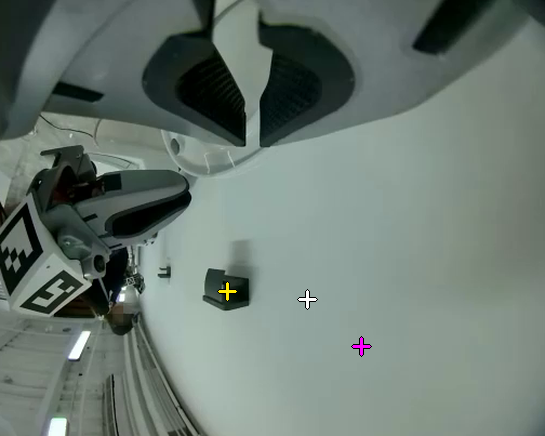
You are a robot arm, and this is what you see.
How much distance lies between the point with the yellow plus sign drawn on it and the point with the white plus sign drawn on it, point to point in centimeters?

26.3

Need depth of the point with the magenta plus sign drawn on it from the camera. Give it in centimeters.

28.6

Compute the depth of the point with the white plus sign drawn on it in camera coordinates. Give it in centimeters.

40.1

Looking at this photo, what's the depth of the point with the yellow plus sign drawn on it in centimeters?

50.0

